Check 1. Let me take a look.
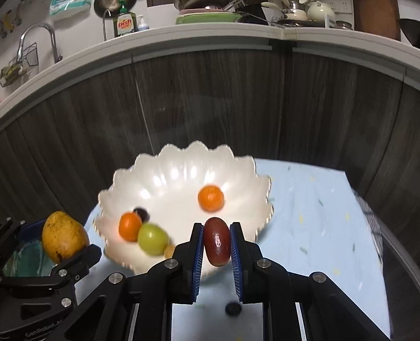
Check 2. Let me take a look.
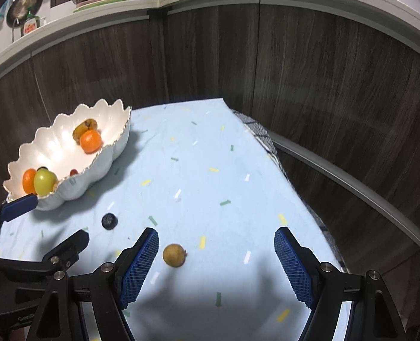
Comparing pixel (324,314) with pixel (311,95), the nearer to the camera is pixel (324,314).
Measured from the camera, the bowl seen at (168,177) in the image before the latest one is 0.38 m away.
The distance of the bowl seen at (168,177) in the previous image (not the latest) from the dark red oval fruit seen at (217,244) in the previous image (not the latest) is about 0.29 m.
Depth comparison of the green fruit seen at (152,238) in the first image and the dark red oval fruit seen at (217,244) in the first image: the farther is the green fruit.
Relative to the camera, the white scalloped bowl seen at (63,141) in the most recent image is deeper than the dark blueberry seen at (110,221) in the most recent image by 0.12 m.
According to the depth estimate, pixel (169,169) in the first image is 0.38 m from the camera.
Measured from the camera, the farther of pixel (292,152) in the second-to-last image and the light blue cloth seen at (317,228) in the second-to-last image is pixel (292,152) in the second-to-last image.
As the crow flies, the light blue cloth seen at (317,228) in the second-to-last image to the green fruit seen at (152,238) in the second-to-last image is 0.26 m.
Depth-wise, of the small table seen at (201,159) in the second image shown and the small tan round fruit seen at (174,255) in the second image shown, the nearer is the small tan round fruit.
